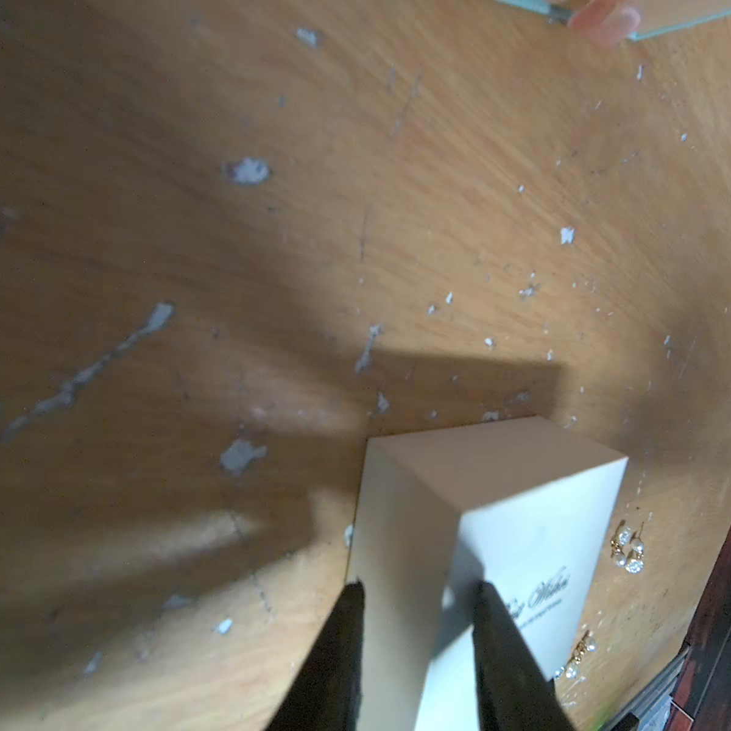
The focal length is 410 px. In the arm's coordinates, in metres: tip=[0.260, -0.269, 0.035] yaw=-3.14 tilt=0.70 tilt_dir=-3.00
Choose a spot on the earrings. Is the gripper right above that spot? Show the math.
Earrings: at (630, 553)
Where the gripper would land: (404, 598)
Error right in the picture ~ 0.220 m
Error up in the picture ~ -0.139 m, ignoring height (the point only appears above the landing spot because of the viewpoint)
Picture right, in the arm's axes = (cos(yaw), sin(yaw)) = (cos(-3.14), sin(-3.14)) = (-1.000, -0.002)
Picture up, in the arm's axes = (-sin(yaw), cos(yaw)) = (0.002, -1.000)
Move = error right * picture right + error up * picture up = 0.220 * (-1.000, -0.002) + (-0.139) * (0.002, -1.000) = (-0.220, 0.139) m
New position = tip + move = (0.260, -0.269) + (-0.220, 0.139) = (0.040, -0.130) m
Length of the move = sqrt((-0.220)**2 + 0.139**2) = 0.260 m
Lined up (within 0.02 m)? 0.260 >= 0.02, so no
